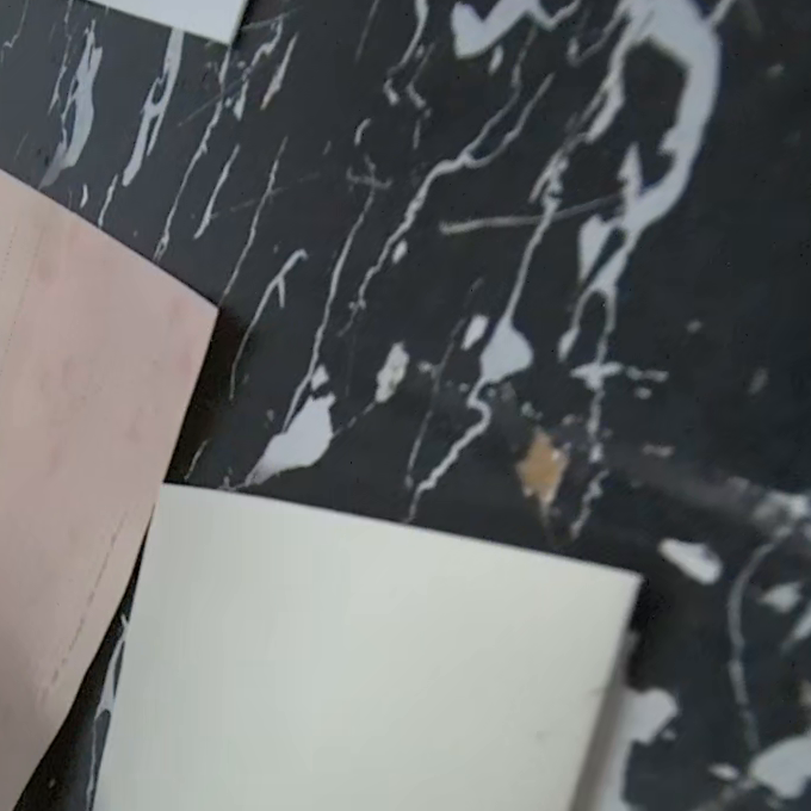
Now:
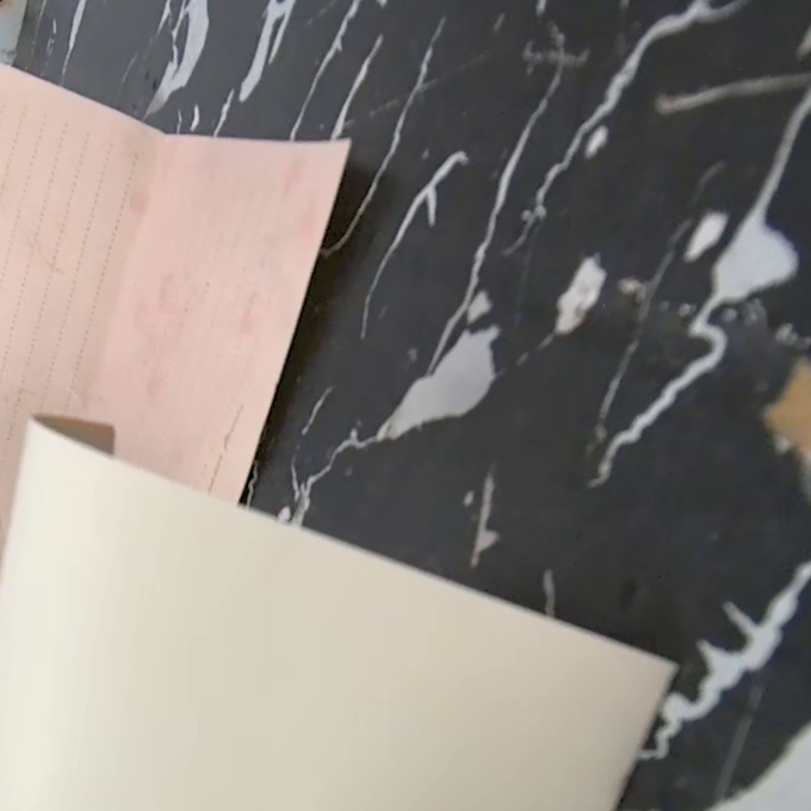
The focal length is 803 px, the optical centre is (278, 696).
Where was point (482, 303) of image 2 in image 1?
[322, 375]
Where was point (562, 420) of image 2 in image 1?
[382, 470]
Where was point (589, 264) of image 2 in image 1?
[397, 348]
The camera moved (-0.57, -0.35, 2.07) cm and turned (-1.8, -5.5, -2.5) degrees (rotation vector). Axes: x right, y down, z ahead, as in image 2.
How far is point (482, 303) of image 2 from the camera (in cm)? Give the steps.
Same point in image 1: (322, 375)
Lens distortion: small, but non-square pixels can throw off triangulation
Depth by eye ≈ 10.7 cm
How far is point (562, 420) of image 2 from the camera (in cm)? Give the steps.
Same point in image 1: (382, 470)
Lens distortion: small, but non-square pixels can throw off triangulation
Depth by eye ≈ 9.5 cm
